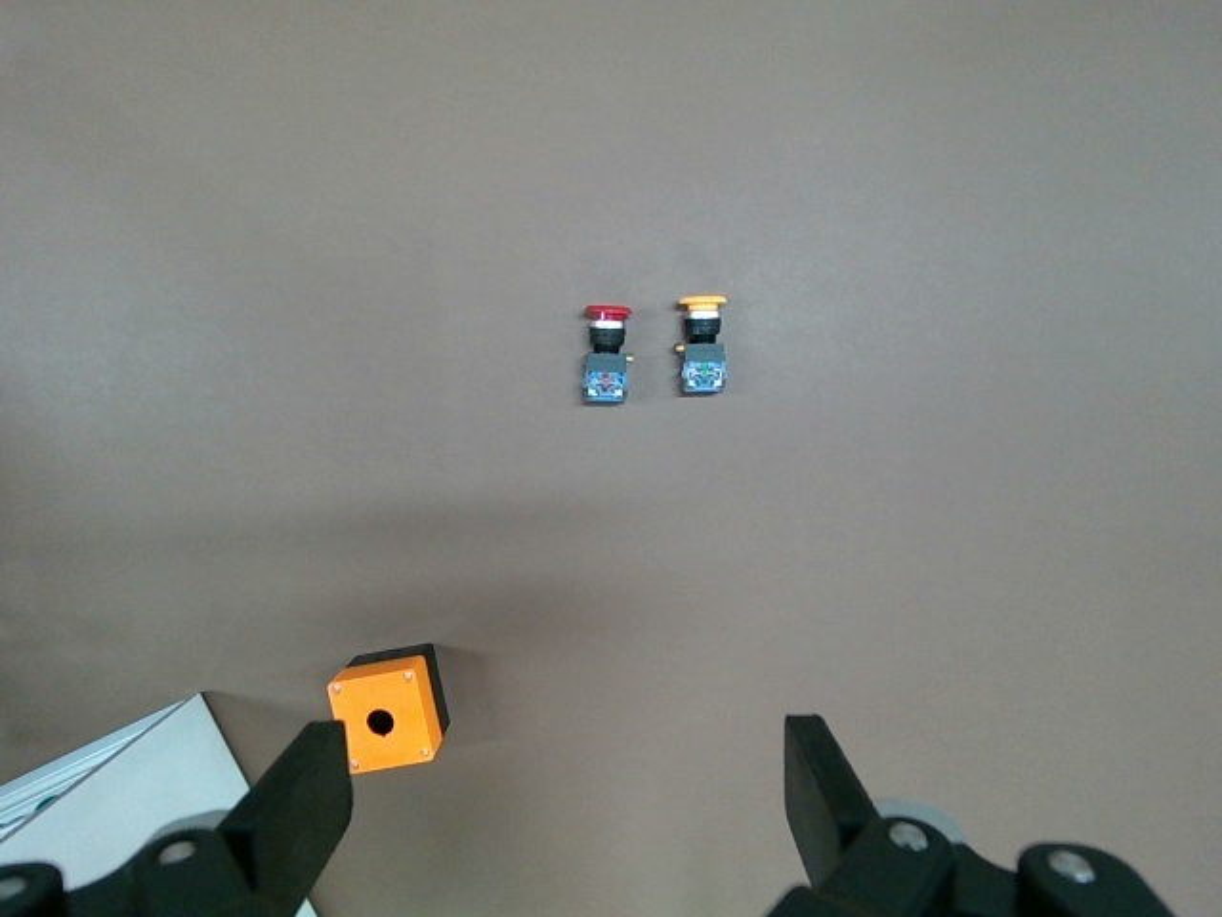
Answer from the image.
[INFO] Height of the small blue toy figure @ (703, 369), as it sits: 3.1 cm
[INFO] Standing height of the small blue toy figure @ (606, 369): 2.8 cm
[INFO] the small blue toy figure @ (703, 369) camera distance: 58.7 cm
